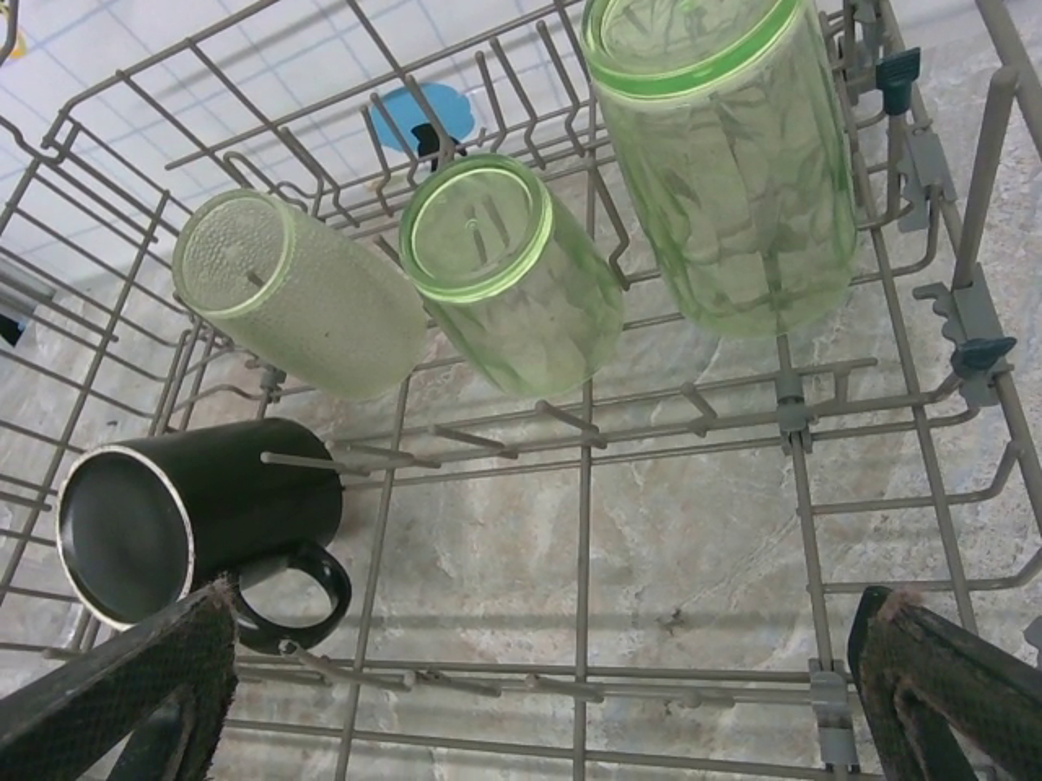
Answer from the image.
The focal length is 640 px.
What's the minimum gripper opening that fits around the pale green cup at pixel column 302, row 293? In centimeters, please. 6.7
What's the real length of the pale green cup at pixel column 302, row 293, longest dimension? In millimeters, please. 129
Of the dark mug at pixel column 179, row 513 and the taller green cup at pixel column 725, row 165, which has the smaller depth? taller green cup
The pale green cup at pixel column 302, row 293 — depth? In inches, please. 10.5
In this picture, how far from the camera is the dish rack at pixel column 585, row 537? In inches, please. 11.8
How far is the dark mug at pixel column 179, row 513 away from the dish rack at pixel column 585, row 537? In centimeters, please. 17.4
